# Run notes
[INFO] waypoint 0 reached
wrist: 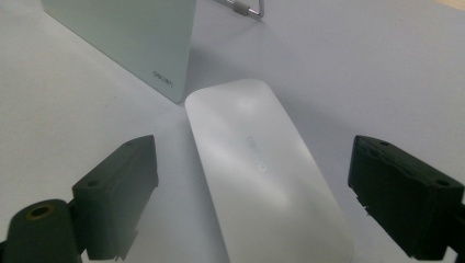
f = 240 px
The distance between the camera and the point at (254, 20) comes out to 0.258 m.
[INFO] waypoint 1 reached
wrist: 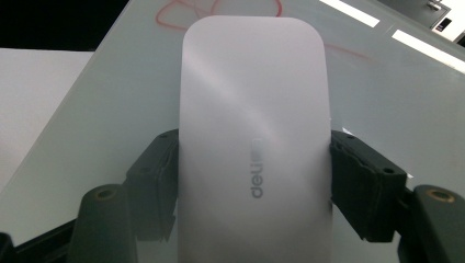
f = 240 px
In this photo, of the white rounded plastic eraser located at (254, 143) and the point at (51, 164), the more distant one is the point at (51, 164).
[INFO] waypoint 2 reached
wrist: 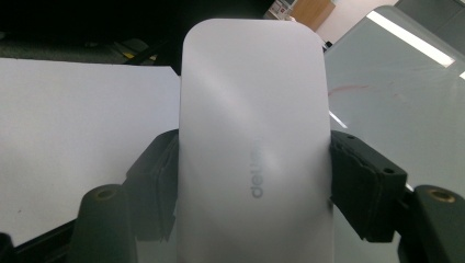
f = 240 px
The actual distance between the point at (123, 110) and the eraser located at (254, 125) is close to 0.317 m.
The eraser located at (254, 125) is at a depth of 0.089 m.
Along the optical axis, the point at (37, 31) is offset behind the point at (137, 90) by 0.851 m.
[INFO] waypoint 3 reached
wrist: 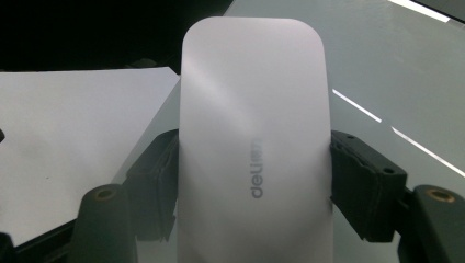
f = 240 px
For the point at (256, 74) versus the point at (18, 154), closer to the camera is the point at (256, 74).
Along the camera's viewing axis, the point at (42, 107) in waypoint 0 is 0.186 m out.
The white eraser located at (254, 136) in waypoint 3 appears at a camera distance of 0.088 m.
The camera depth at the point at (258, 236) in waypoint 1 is 0.085 m.
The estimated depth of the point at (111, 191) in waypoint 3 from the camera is 0.065 m.
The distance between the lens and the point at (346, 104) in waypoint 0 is 0.195 m.
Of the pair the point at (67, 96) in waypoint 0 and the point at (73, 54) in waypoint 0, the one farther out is the point at (73, 54) in waypoint 0.
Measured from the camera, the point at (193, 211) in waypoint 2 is 0.087 m away.
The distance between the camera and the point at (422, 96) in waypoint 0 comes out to 0.201 m.
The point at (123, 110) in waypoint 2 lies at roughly 0.354 m from the camera.
